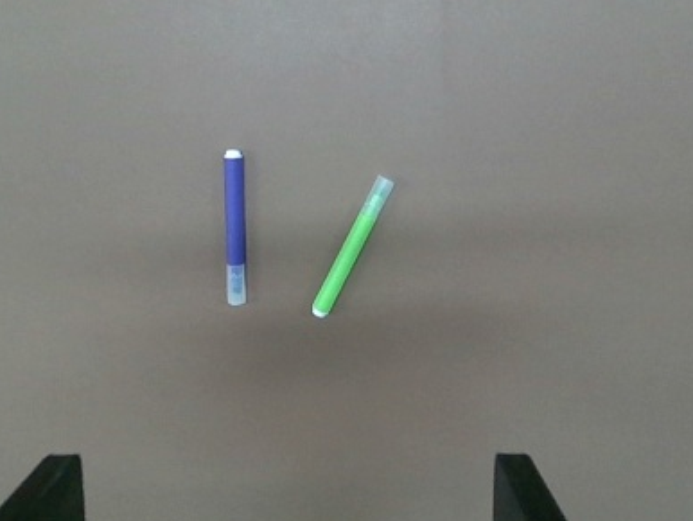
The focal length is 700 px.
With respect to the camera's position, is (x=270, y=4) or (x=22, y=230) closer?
(x=270, y=4)

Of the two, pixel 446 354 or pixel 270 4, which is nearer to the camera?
pixel 270 4

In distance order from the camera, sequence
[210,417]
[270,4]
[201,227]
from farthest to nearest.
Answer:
[210,417] > [201,227] > [270,4]

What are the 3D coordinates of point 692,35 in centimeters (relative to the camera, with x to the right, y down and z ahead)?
(27.6, -18.0, 54.5)

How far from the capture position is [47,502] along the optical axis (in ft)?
0.441

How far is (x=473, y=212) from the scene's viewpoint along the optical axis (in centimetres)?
58.5

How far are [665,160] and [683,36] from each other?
0.100 m

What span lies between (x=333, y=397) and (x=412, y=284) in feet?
0.409

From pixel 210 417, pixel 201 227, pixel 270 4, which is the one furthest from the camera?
pixel 210 417

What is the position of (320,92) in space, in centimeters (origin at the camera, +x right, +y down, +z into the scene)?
(-2.1, -13.8, 56.2)

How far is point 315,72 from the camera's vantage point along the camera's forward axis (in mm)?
558

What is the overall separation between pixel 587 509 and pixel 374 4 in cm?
48.5

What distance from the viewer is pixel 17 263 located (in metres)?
0.602

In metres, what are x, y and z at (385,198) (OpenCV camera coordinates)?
(0.032, -0.052, 0.578)

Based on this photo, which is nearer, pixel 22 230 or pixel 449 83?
pixel 449 83

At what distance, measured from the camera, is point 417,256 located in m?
0.595

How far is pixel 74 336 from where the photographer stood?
2.029ft

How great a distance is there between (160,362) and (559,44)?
43.3 cm

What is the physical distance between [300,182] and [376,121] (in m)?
0.081

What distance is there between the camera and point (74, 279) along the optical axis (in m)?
0.605

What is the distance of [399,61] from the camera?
554mm

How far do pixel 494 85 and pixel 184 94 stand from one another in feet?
0.835

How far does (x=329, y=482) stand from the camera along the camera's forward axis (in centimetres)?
64.9
